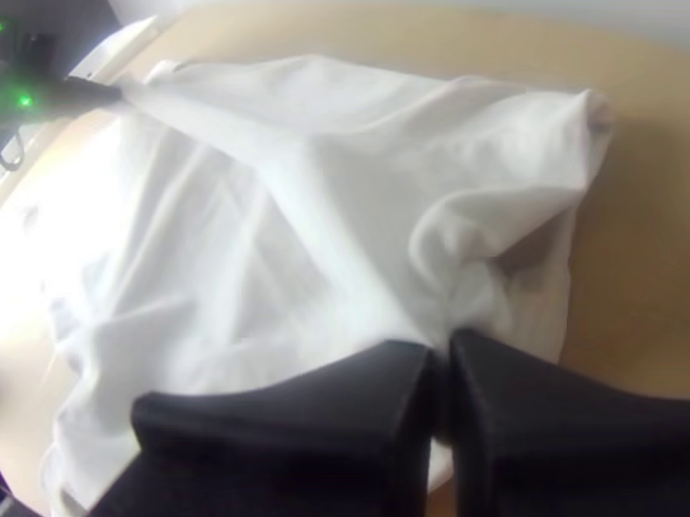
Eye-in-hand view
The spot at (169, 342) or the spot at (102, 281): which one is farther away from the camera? The spot at (102, 281) is further away.
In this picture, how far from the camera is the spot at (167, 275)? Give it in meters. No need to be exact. 0.31m.
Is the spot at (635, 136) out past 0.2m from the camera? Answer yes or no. Yes
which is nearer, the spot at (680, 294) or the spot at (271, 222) The spot at (680, 294) sits closer.
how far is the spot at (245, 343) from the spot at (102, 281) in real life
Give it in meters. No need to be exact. Roughly 0.20m in a straight line.
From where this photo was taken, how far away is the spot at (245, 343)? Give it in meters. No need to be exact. The depth is 0.23m.
